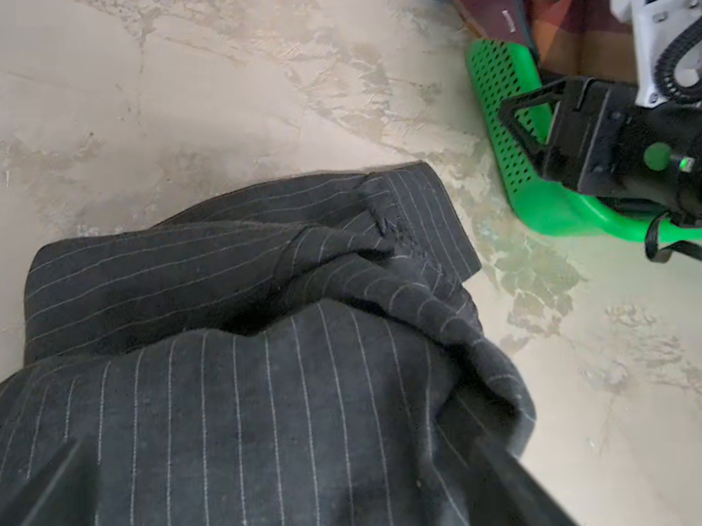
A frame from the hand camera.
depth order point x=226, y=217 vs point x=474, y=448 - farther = point x=226, y=217
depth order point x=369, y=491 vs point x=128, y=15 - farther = point x=128, y=15
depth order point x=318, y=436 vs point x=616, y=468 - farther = point x=616, y=468
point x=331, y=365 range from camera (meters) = 0.199
